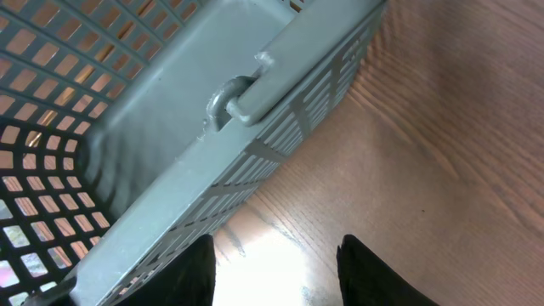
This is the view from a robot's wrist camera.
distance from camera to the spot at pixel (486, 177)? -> 0.312 m.
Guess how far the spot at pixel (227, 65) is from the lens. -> 0.368 m.
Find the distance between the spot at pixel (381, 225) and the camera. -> 0.329 m.
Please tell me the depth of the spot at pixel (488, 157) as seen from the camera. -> 0.314 m.
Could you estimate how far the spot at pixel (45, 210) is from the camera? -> 0.300 m.
